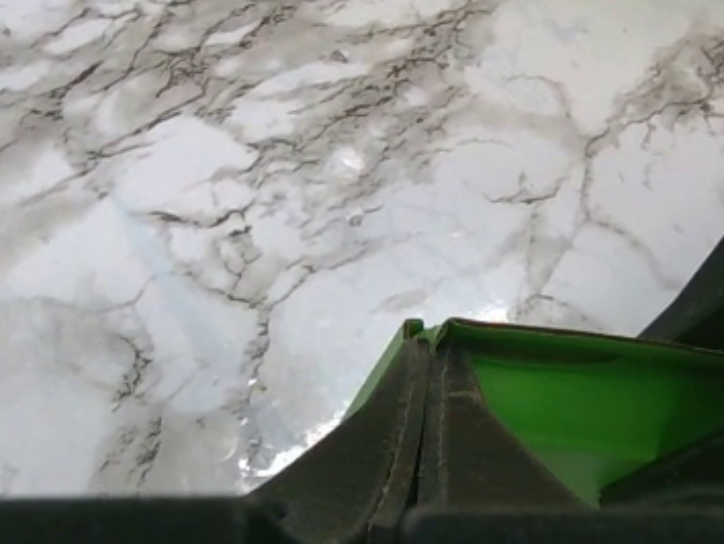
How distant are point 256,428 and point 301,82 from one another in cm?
12.6

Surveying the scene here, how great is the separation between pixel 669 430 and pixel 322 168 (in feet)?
0.504

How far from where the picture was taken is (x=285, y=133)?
10.83 inches

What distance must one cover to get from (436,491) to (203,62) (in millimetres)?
231

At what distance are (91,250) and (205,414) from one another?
59 millimetres

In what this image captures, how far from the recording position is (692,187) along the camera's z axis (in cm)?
30.5

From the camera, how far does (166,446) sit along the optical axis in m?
0.219

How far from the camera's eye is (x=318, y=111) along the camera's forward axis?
0.282 m

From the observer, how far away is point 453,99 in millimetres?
298

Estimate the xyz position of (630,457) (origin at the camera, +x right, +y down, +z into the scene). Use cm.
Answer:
(5.4, 3.7, 15.7)

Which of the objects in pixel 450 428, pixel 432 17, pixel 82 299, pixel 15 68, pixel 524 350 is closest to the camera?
pixel 450 428

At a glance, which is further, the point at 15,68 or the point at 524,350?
the point at 15,68

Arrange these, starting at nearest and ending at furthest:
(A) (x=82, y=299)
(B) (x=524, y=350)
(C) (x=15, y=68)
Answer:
(B) (x=524, y=350) < (A) (x=82, y=299) < (C) (x=15, y=68)

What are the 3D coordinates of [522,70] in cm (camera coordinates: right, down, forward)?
(6.4, -8.1, 31.4)

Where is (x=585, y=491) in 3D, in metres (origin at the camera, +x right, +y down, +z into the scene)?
(0.050, 0.049, 0.175)

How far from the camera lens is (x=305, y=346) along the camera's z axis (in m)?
0.241

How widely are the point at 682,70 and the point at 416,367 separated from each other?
26.7cm

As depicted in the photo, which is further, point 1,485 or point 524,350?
point 1,485

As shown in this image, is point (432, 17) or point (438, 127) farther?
point (432, 17)

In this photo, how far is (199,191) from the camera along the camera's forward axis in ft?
0.847

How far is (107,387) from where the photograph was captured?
8.82 inches

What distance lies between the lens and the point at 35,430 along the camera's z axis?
215 millimetres

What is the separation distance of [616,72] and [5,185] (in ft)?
0.760
